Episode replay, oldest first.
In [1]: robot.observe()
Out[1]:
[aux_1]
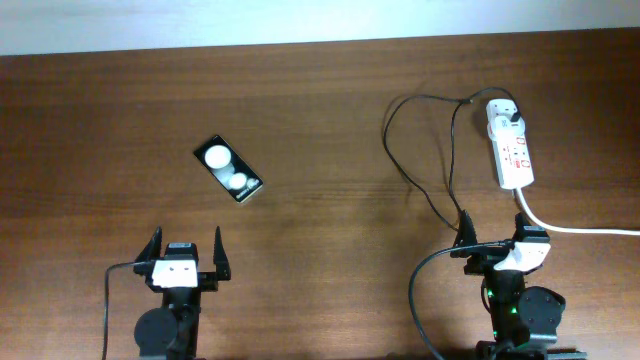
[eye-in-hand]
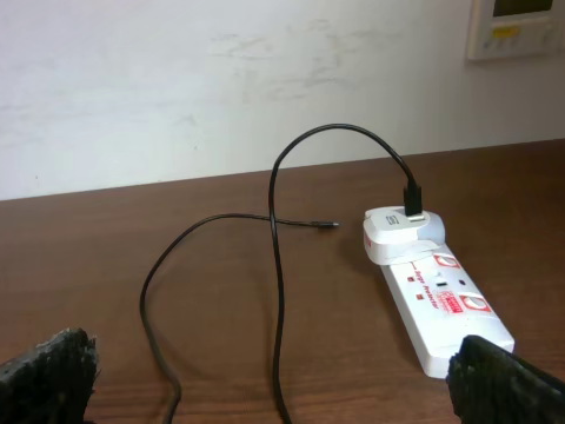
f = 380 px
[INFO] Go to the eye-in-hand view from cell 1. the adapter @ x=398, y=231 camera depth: 344 mm
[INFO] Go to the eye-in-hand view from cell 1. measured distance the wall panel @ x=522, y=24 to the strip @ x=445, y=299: 462 mm
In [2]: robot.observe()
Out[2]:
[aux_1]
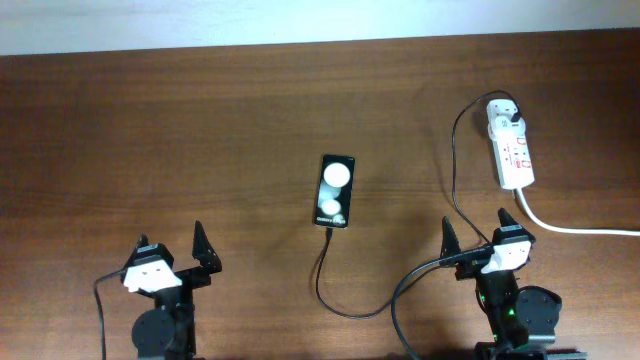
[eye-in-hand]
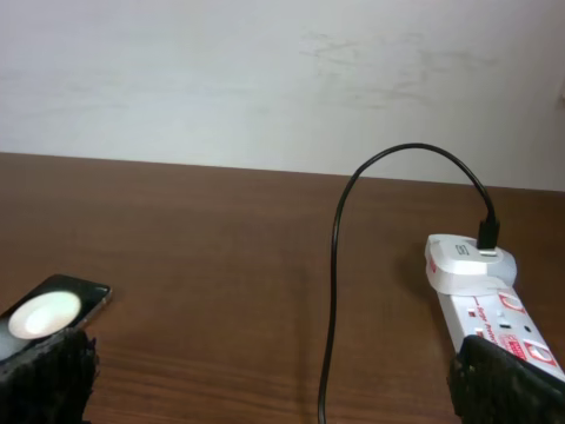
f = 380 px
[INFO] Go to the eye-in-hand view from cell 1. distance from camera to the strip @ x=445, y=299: 307 mm
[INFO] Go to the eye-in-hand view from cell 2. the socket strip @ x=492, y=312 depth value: 320 mm
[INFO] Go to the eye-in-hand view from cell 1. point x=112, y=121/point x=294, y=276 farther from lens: Point x=112, y=121
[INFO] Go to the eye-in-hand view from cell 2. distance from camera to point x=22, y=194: 532 mm
